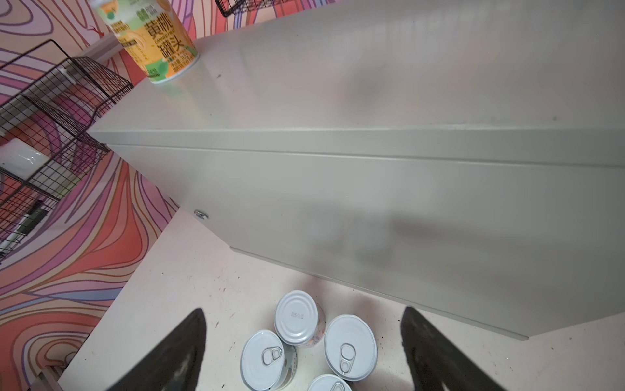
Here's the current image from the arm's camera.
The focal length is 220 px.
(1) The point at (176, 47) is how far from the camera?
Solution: 267mm.
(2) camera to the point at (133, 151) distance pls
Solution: 270mm.
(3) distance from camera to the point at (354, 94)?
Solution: 143mm.
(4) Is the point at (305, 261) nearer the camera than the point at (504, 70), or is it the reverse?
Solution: The point at (504, 70).
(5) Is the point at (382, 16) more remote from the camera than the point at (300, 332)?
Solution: No.
